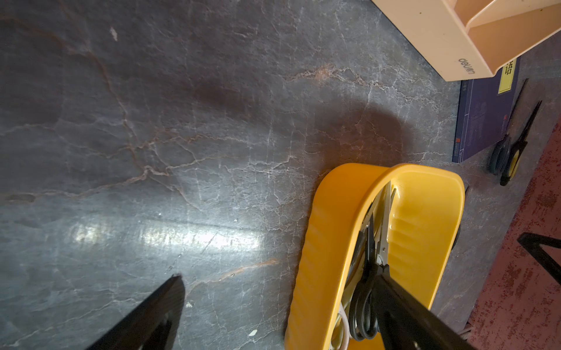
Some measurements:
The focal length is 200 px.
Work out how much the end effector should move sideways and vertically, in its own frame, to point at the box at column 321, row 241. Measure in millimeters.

right by 36 millimeters / down by 35 millimeters

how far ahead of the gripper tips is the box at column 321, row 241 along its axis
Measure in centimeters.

6.1 centimeters

